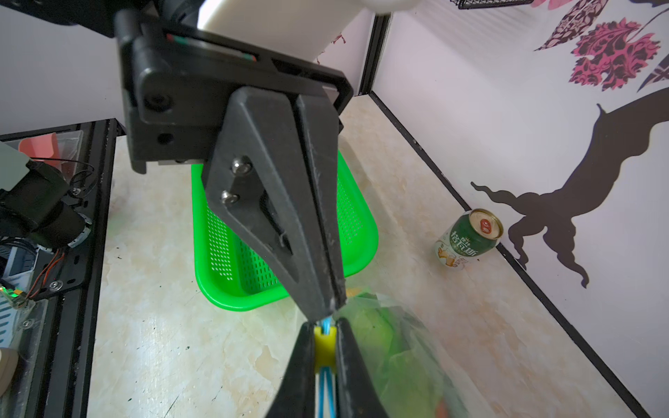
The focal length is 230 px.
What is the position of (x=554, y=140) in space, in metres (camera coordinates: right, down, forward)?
(0.397, -0.094, 0.404)

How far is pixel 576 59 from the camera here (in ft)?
1.166

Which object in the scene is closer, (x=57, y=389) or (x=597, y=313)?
(x=57, y=389)

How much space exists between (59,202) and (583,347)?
886 millimetres

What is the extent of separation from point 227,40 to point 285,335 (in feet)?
1.221

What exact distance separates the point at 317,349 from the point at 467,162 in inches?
23.38

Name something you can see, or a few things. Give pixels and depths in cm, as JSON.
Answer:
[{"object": "yellow slider", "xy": [324, 348], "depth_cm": 8.3}]

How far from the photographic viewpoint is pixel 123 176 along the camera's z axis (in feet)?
1.621

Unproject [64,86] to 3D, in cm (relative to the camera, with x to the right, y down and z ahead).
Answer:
(-56.8, -22.8, 51.2)

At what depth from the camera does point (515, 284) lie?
17.51 inches

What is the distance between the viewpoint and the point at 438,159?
2.038 ft

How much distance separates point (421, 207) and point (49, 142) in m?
0.789

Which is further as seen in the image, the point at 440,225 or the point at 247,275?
the point at 440,225

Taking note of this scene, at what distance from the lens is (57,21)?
12.5cm

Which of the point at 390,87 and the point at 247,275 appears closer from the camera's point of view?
the point at 247,275

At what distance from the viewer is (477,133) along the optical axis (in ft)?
1.698

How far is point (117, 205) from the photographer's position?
0.454 metres

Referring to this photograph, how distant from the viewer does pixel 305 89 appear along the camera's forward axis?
0.099 m
